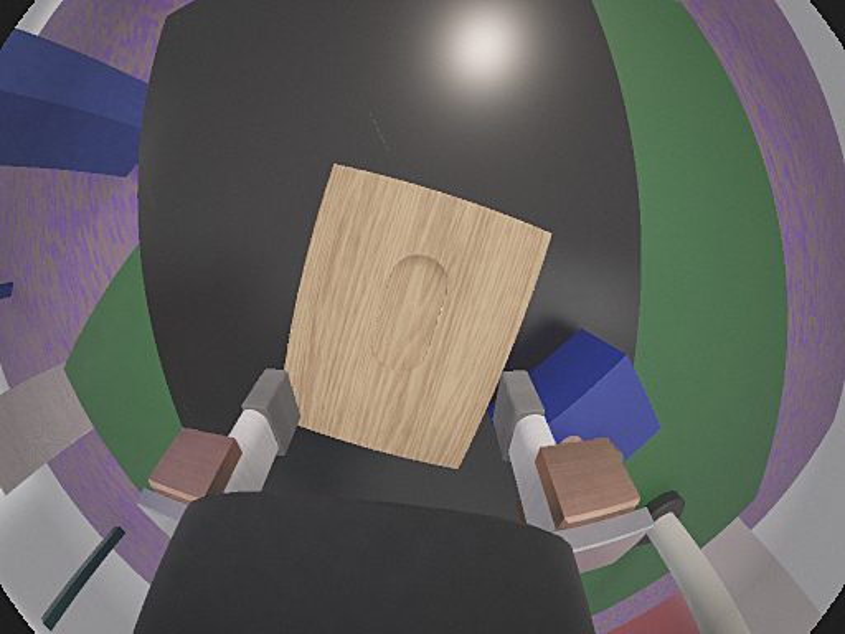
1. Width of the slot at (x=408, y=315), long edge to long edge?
3.3 cm.
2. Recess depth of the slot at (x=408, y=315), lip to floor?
0.4 cm.
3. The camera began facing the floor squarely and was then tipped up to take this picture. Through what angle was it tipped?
13°.
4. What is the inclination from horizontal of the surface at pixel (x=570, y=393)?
89°.
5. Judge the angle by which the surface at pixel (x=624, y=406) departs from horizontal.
0°.
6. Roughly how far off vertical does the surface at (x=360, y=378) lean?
90°.
